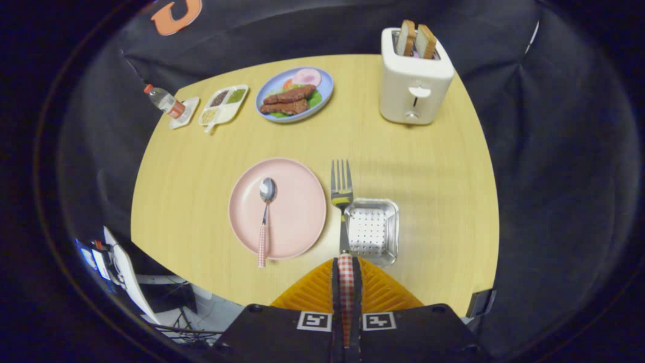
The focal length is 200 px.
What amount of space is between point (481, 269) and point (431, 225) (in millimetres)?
163

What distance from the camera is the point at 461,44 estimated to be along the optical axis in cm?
39.3

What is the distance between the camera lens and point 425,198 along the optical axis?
322 mm

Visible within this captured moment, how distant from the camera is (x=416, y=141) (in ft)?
1.206

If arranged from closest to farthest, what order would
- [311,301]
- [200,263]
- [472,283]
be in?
[311,301]
[472,283]
[200,263]

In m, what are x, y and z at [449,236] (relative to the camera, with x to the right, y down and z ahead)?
(0.223, 0.117, 0.286)

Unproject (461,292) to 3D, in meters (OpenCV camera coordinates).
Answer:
(0.245, 0.246, 0.236)

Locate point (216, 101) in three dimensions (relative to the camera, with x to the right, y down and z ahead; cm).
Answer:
(-35.0, -28.0, 50.7)

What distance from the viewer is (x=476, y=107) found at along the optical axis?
67.1 cm

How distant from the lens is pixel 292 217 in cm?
35.8

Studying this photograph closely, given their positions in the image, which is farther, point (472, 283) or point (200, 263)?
point (200, 263)

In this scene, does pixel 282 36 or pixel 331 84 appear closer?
pixel 331 84

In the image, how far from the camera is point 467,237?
10.85 inches

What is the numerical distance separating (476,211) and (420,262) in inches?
6.33

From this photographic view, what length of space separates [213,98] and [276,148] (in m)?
0.364

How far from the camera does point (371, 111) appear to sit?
1.360 ft

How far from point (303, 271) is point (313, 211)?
0.131 m

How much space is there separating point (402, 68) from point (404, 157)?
198 millimetres

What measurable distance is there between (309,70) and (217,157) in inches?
14.26

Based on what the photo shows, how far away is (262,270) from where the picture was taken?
334 millimetres

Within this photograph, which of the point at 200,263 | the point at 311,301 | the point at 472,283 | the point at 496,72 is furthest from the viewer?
the point at 496,72

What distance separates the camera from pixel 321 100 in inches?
17.19
